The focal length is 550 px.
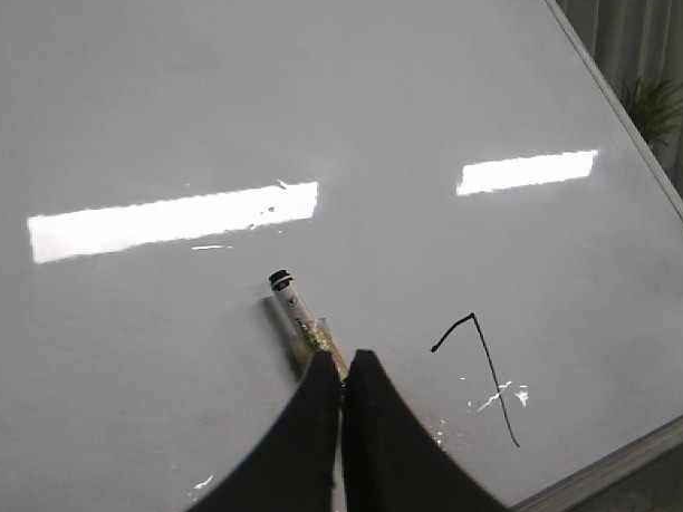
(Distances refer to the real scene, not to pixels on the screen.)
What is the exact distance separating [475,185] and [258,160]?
0.20 metres

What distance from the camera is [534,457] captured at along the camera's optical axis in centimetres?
40.2

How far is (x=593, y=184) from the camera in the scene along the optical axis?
54.8cm

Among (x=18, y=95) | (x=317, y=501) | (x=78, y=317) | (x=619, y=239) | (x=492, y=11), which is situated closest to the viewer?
(x=317, y=501)

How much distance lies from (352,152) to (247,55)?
114 mm

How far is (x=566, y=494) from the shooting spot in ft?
1.31

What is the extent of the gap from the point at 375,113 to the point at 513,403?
25.8cm

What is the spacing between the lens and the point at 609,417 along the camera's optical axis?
1.451ft

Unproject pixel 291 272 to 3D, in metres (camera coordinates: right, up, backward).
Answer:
(-0.035, -0.012, -0.384)

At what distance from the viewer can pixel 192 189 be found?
37.8 cm

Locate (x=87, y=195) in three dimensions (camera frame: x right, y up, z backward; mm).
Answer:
(-160, 38, -347)

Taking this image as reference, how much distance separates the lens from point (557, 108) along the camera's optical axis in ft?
1.88

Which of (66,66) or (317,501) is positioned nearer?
(317,501)

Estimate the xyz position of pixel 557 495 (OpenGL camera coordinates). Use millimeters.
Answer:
(151, -167, -395)

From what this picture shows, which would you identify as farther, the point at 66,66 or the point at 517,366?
the point at 517,366

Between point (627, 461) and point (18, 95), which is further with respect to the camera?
point (627, 461)

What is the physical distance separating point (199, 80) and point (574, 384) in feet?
1.23

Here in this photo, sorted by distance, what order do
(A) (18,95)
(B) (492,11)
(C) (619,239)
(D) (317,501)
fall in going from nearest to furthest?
(D) (317,501)
(A) (18,95)
(C) (619,239)
(B) (492,11)

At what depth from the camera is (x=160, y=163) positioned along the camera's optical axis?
0.38m

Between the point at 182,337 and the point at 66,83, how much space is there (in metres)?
0.19

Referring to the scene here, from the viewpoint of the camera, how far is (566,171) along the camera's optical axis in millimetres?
540

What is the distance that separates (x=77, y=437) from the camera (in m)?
0.30

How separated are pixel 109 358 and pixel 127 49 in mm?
222
